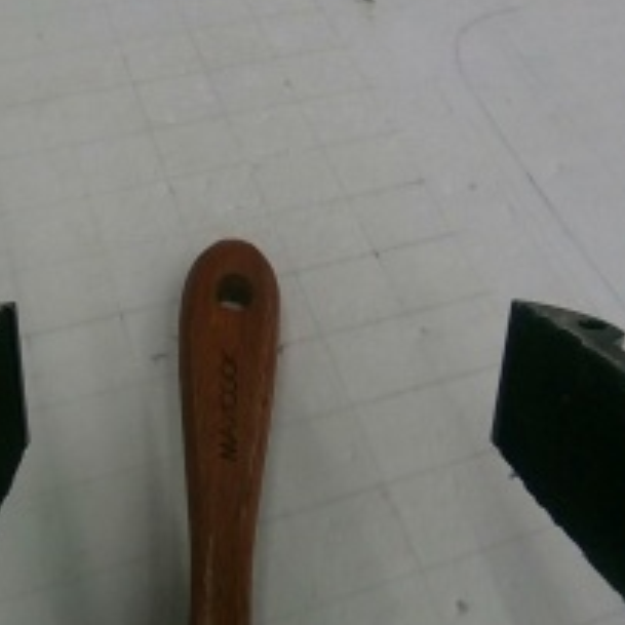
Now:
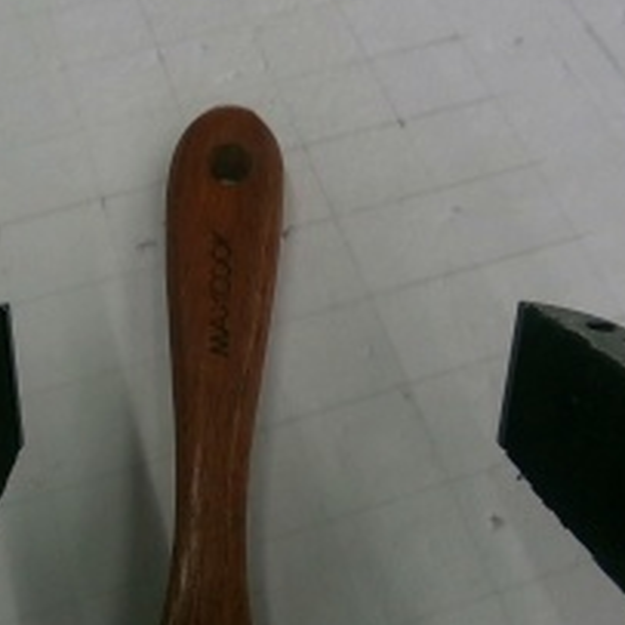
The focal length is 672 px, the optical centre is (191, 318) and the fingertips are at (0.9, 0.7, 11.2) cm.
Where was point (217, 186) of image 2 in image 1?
[224, 311]
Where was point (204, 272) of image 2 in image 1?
[215, 387]
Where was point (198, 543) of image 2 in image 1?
out of view
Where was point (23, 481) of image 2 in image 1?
[51, 569]
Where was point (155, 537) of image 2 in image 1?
[171, 619]
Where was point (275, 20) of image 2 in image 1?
[269, 160]
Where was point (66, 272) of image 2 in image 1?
[90, 379]
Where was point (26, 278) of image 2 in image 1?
[55, 383]
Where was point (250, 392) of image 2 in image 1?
[254, 493]
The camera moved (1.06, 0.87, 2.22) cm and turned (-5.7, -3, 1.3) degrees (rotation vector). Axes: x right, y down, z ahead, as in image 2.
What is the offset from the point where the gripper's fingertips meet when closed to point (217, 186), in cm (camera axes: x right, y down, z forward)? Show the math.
Match in image 1: (224, 311)
Lens distortion: small
Corrected for the turn = (224, 311) rotated by (5.7, 3, -1.3) degrees = (259, 243)
Disparity in y = 243 − 186 = 57 px
Pixels from centre = 243 − 318 = -75 px
Depth = (focal length × move down − pixels from centre × move ahead) / disparity = (672 × 0.87 − (-75) × 2.22) / 57 = (584.64 − (-166.5)) / 57 = 751.14 / 57 = 13.2 cm
Right of the camera = (x − centre x) × depth / focal length = (217 − 191) × 13.2 / 672 = 0.5 cm
Down from the camera = (y − centre y) × depth / focal length = (186 − 318) × 13.2 / 672 = -2.6 cm
Offset = (right, down, depth) − fingertips = (0.5, -2.6, 13.2) − (0.9, 0.7, 11.2) = (-0.4, -3.3, 2.0) cm
Would the fingertips close on that exact spot? no
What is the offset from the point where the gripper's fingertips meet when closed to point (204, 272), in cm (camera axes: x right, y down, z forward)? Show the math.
Match in image 1: (215, 387)
Lens distortion: small
Corrected for the turn = (215, 387) rotated by (5.7, 3, -1.3) degrees = (251, 319)
Disparity in x = 251 − 204 = 47 px
Pixels from centre = 251 − 191 = 60 px
Depth = (focal length × move right − pixels from centre × move ahead) / disparity = (672 × 1.06 − 60 × 2.22) / 47 = (712.32 − 133.2) / 47 = 579.12 / 47 = 12.3 cm
Right of the camera = (x − centre x) × depth / focal length = (204 − 191) × 12.3 / 672 = 0.2 cm
Down from the camera = (y − centre y) × depth / focal length = (272 − 318) × 12.3 / 672 = -0.8 cm
Offset = (right, down, depth) − fingertips = (0.2, -0.8, 12.3) − (0.9, 0.7, 11.2) = (-0.7, -1.5, 1.1) cm
Would the fingertips close on that exact spot? maybe
